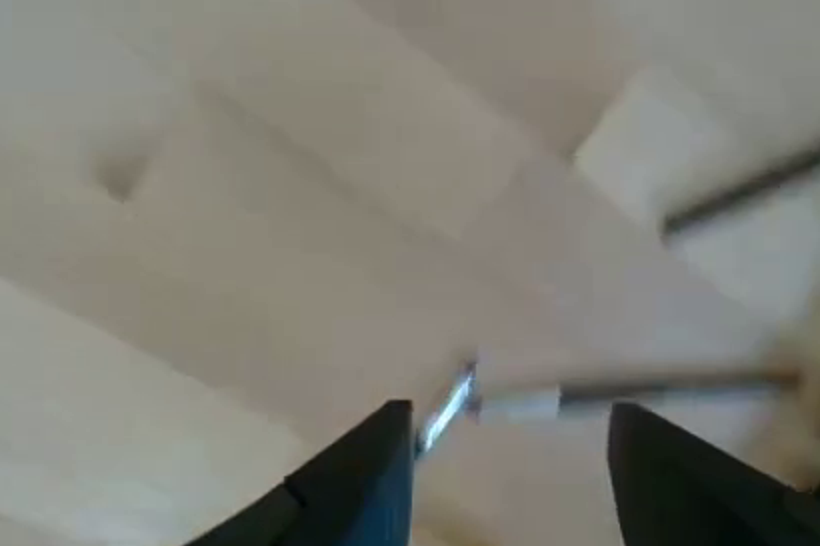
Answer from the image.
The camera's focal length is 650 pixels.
my fingertips and the brush at pixel column 623, row 389, less than 0.08 m apart? Return a boolean. Answer: false
